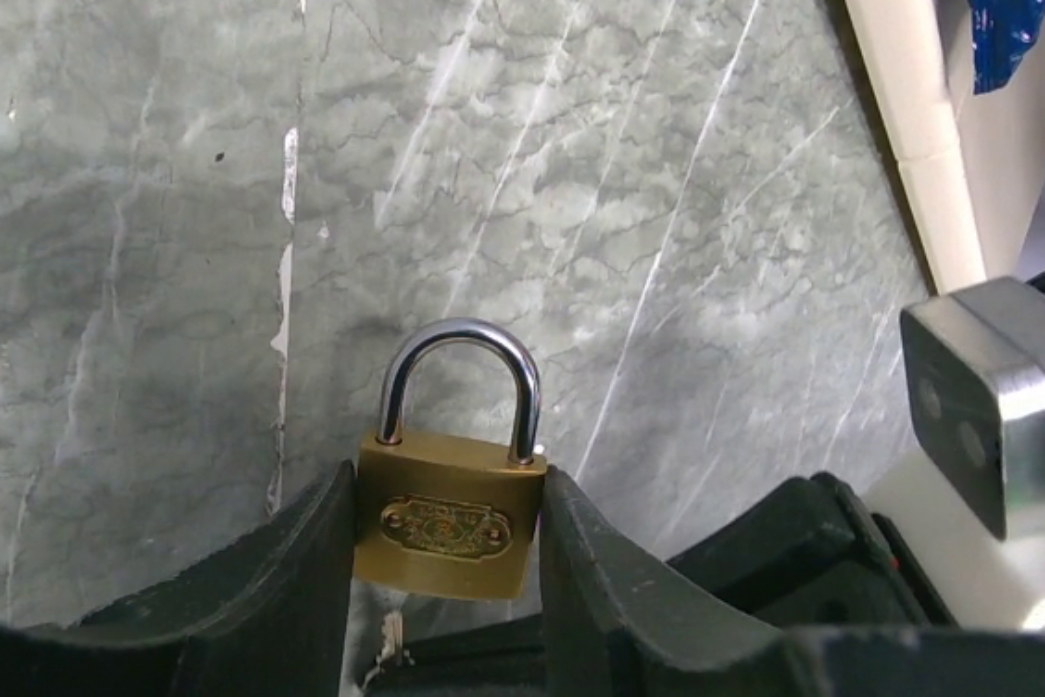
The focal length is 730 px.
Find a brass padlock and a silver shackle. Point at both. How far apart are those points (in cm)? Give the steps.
Brass padlock: at (449, 506), depth ≈ 14.1 cm
Silver shackle: at (453, 330), depth ≈ 13.3 cm
Offset across the image ≈ 3.3 cm
Depth offset = 14.1 - 13.3 = 0.8 cm
Total distance = sqrt(offset across the image^2 + depth offset^2) = sqrt(3.3^2 + 0.8^2) = 3.4 cm
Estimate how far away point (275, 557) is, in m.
0.094
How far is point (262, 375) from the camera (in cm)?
15.1
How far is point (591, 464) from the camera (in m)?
0.241
